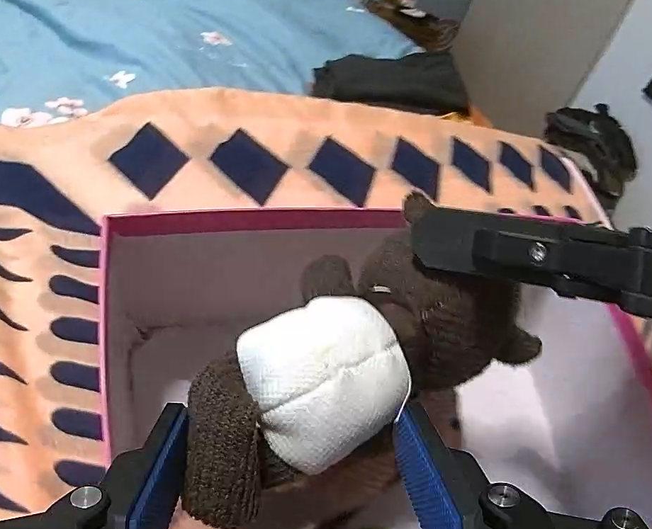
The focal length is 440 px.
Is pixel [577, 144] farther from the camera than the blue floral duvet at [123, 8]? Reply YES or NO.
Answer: YES.
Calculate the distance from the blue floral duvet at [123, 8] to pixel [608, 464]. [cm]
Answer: 105.3 cm.
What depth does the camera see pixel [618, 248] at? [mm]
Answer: 82 mm.
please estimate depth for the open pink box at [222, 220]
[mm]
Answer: 185 mm.
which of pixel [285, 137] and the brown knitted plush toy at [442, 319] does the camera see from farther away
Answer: Pixel [285, 137].
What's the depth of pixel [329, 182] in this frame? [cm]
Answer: 36.3 cm.
